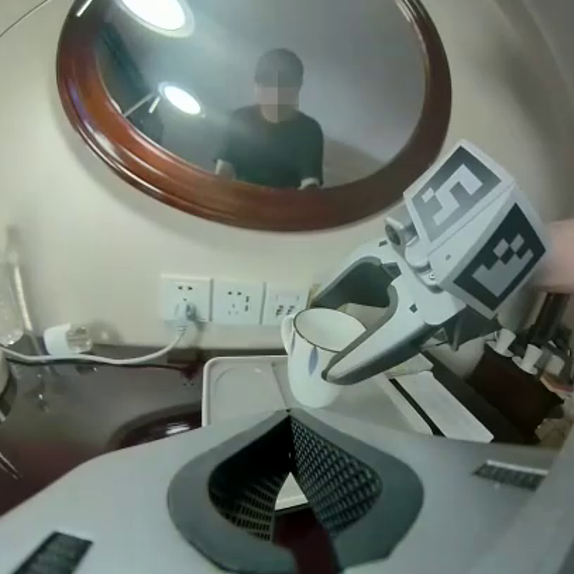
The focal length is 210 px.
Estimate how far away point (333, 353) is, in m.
0.18
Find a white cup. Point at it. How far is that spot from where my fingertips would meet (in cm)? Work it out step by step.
Where the fingertips would meet: pixel (303, 398), depth ≈ 11.0 cm
White cup: pixel (326, 327), depth ≈ 23.5 cm
Forward = object depth − fingertip depth = 23.5 − 11.0 = 12.5 cm
Right of the fingertips ≈ 3.5 cm
Down from the fingertips ≈ -2.3 cm
Distance = √(forward² + right² + down²) = √(12.5² + 3.5² + (-2.3)²) = 13.2 cm
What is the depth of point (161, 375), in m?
0.31
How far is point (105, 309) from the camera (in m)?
0.33
